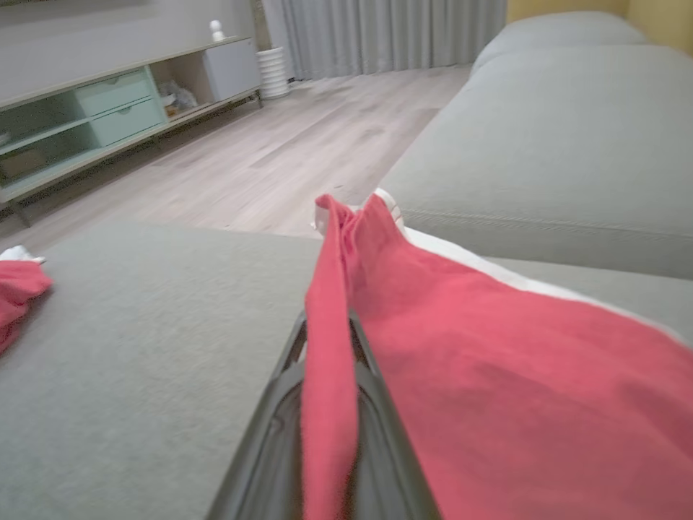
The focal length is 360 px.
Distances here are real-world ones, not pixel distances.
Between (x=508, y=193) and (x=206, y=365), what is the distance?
38.6cm

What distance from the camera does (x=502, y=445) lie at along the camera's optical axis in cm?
14.0

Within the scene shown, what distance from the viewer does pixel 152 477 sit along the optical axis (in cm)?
16.3

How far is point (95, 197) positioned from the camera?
69.26 inches

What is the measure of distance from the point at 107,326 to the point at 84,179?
231.8 cm

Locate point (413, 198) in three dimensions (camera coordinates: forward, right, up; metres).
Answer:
(0.481, 0.087, 0.080)

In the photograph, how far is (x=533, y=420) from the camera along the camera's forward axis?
0.14 meters

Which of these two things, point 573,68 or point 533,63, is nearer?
point 573,68

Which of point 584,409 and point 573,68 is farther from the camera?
point 573,68

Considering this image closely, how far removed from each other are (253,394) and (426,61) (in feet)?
11.80

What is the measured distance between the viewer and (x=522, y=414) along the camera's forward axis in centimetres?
14.7

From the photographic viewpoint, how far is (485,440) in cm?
14.2

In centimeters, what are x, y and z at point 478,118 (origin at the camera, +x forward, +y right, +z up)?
(64.1, 22.5, 24.0)

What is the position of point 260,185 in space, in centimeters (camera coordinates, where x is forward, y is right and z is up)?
(153.7, -36.9, 32.0)

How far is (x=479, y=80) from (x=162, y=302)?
94.4 centimetres

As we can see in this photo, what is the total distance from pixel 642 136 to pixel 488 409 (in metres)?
0.51

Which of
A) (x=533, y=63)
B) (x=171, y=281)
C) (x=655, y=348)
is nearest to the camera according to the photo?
(x=655, y=348)

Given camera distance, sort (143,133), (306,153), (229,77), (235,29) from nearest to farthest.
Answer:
(306,153), (143,133), (229,77), (235,29)

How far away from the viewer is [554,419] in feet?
0.47

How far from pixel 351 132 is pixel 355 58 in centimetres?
187.5

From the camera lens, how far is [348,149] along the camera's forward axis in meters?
1.74

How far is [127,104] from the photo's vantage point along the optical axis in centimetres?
189.4

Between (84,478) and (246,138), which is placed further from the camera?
(246,138)
